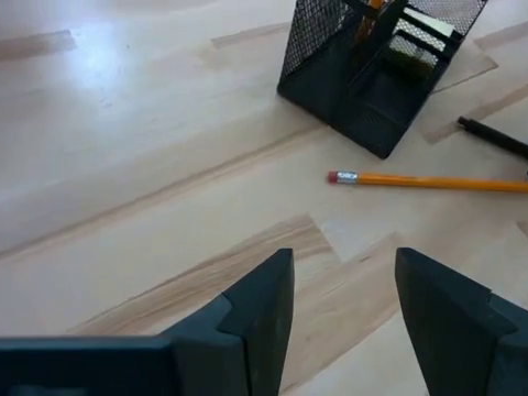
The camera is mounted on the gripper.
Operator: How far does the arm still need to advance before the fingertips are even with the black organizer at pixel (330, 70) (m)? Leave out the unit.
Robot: 0.173
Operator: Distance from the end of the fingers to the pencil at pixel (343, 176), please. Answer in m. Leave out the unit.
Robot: 0.154
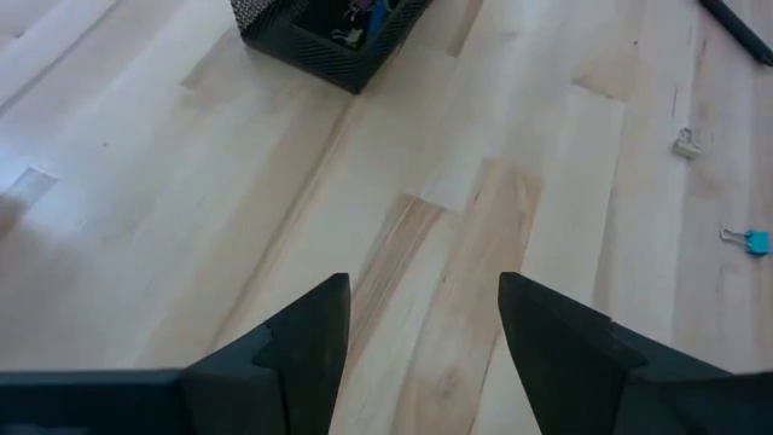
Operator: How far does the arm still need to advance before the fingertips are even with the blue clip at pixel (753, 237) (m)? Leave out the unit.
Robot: 0.131
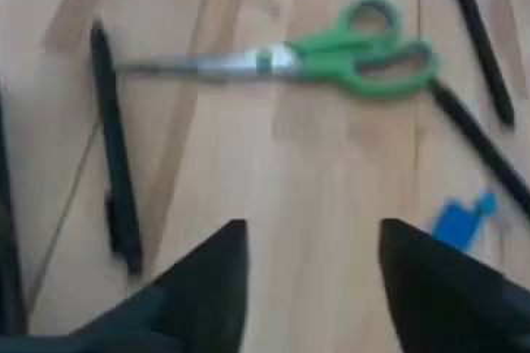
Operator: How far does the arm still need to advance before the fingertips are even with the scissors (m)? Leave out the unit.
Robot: 0.204
